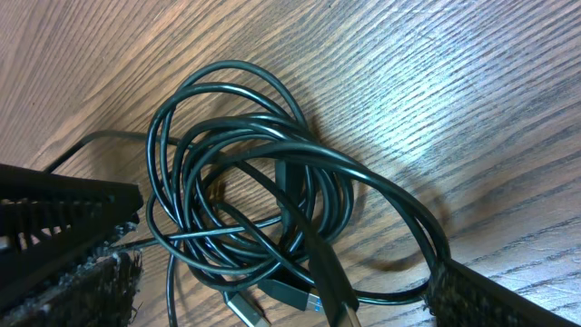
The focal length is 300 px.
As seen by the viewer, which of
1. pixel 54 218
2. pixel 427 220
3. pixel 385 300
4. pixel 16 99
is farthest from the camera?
pixel 16 99

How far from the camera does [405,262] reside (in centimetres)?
13.9

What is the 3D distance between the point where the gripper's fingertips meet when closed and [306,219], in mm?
30

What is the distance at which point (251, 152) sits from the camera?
133mm

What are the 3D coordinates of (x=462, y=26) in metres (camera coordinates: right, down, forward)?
(0.074, -0.057, 0.123)

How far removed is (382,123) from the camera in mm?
140

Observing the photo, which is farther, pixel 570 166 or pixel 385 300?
pixel 385 300

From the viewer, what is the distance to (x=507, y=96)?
0.12 metres

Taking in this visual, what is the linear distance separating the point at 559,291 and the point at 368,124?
0.326 ft

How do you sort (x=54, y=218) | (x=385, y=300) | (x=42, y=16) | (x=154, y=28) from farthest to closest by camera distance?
(x=42, y=16) → (x=154, y=28) → (x=54, y=218) → (x=385, y=300)

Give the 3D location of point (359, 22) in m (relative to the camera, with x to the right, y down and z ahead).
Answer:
(0.035, -0.068, 0.142)

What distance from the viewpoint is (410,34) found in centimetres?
13.2

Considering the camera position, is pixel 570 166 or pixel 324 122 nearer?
pixel 570 166

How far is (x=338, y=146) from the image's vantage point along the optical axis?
0.15 metres

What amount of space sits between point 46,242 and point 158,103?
113 mm

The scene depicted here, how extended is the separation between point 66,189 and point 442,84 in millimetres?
188

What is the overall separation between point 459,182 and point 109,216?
173mm

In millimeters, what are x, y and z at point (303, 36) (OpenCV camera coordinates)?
(8, -66, 156)

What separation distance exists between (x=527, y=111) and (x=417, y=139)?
0.04 m

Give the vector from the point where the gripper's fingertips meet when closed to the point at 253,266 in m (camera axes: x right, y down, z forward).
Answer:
(-0.017, 0.019, 0.056)

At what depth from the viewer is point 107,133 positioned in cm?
23.8

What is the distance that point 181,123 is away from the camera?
0.20 m

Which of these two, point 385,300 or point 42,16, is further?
point 42,16

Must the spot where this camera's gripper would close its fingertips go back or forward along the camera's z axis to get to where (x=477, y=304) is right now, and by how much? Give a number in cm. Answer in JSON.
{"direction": "back", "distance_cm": 2.2}

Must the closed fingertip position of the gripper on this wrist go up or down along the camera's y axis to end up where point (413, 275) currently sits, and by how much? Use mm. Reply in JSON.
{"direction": "down", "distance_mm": 18}

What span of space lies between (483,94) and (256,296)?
160 millimetres

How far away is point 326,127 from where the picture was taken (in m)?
0.15
